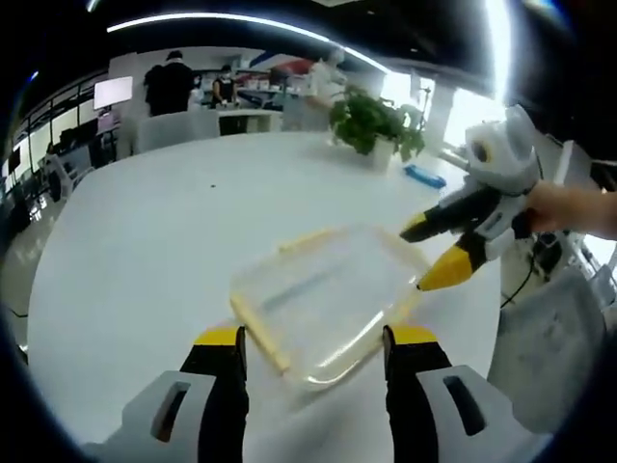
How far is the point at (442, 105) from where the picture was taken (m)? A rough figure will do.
I'd estimate 3.23m.
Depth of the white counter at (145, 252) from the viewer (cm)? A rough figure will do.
About 23cm from the camera.
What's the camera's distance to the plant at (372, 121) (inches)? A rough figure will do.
Roughly 23in from the viewpoint.
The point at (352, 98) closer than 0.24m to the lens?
Nope.
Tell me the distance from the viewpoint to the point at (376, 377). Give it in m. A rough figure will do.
It's about 0.15m away.
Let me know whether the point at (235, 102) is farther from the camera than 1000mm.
Yep.
